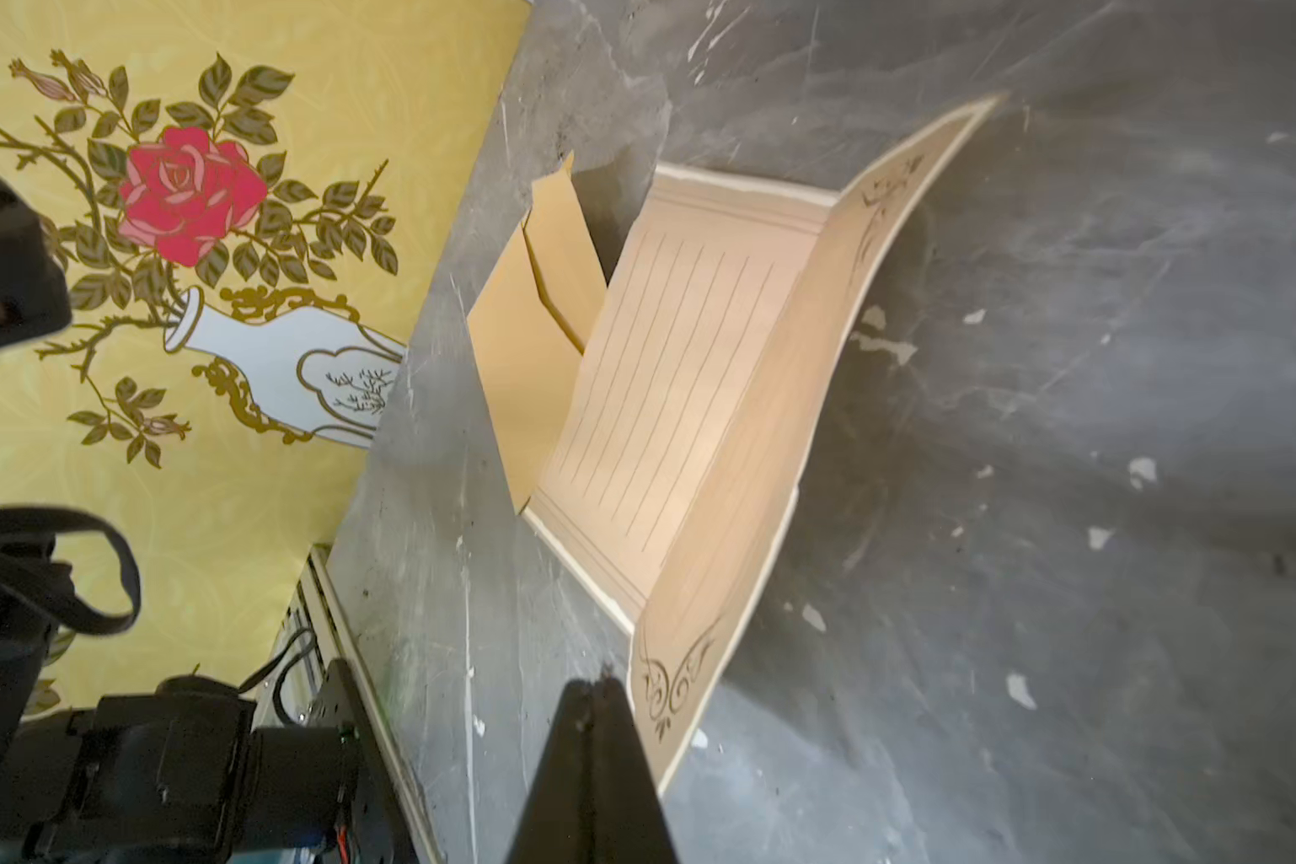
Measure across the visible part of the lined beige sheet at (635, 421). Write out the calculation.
True size ≈ 19.0 cm
Endpoints: (568, 564), (749, 179)
Size in pixels = √((749 - 568)² + (564 - 179)²) = 425 px
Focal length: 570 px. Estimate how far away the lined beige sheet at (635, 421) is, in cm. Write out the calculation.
Depth = focal length · true size / size in pixels = 570 · 19.0 / 425 = 25.5 cm
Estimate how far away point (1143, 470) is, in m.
0.13
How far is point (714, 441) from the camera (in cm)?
23.3
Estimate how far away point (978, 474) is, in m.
0.16
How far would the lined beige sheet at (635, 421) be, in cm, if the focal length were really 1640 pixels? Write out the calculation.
Depth = focal length · true size / size in pixels = 1640 · 19.0 / 425 = 73.3 cm
